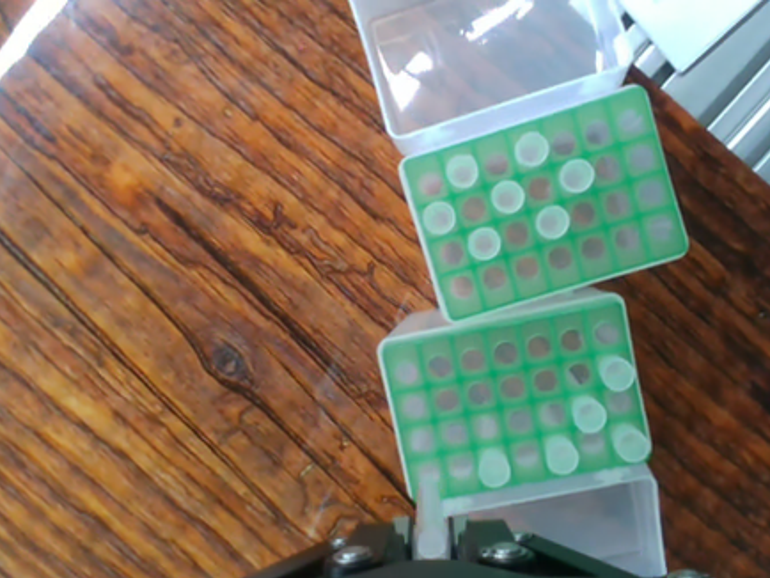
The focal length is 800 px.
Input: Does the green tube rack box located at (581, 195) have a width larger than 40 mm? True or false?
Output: True.
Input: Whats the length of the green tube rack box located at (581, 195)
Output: ~123 mm.
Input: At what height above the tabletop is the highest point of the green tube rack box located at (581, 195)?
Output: ~142 mm.
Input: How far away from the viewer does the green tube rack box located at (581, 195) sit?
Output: ~386 mm.
